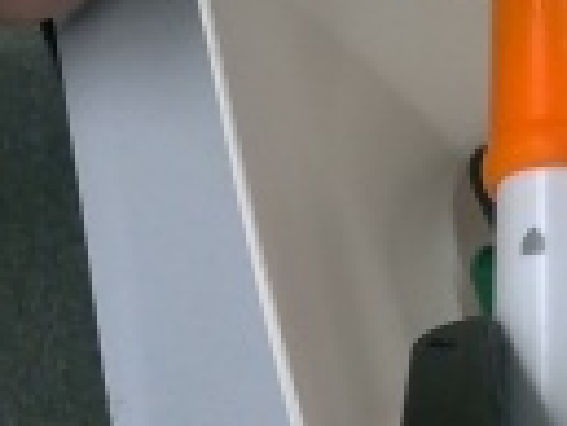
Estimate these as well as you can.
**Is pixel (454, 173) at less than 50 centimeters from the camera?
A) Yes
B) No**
A

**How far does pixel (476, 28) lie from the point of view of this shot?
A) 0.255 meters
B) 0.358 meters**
A

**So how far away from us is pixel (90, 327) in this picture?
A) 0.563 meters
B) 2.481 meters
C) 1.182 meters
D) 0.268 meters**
C

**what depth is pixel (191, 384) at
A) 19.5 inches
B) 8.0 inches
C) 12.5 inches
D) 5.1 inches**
C

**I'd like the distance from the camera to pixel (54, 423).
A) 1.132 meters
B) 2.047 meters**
A

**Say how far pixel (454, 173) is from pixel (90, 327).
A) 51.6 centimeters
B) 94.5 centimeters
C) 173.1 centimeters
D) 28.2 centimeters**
B

